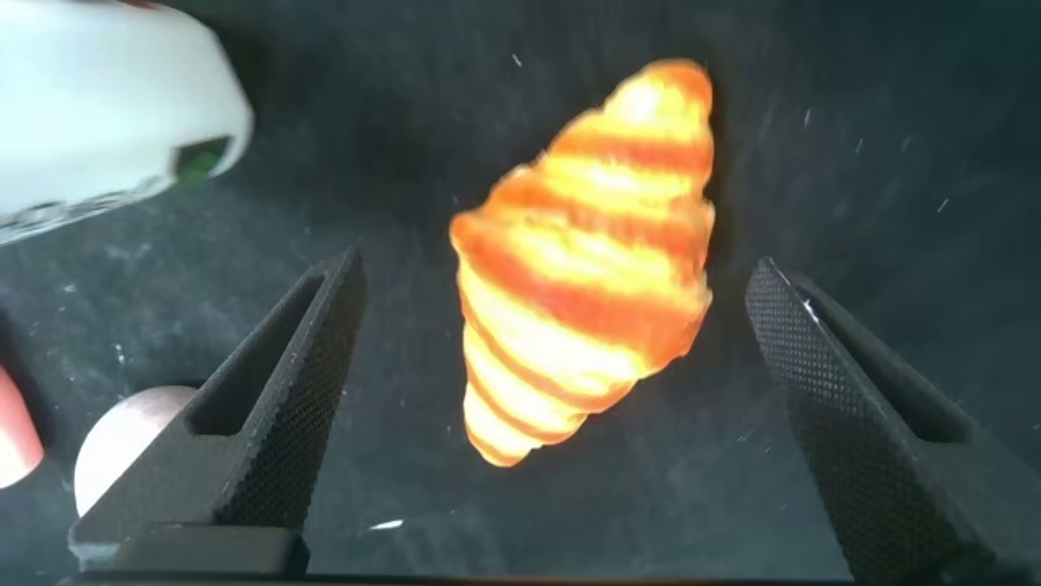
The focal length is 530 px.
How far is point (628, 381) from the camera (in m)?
0.168
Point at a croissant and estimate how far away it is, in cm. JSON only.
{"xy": [592, 253], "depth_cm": 14.4}
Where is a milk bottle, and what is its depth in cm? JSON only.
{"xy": [96, 121], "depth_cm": 12.8}
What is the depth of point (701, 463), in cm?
21.7
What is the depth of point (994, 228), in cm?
16.2
